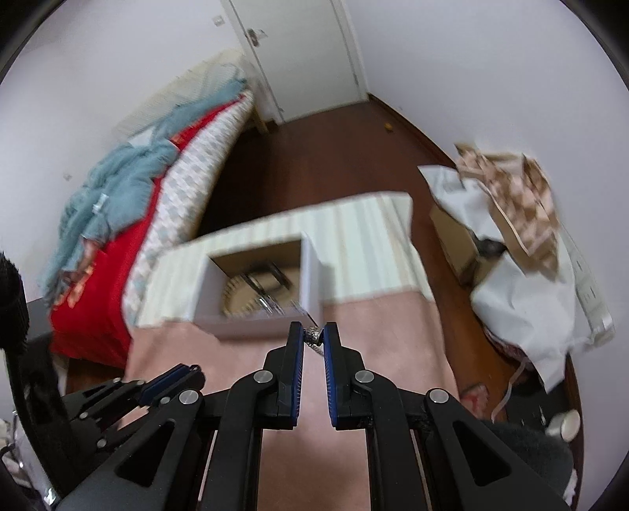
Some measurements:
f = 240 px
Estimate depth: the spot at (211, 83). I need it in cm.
149.2 centimetres

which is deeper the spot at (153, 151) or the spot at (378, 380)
The spot at (153, 151)

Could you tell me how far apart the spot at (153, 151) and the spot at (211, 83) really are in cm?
126.0 centimetres

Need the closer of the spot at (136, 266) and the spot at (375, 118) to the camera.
The spot at (136, 266)

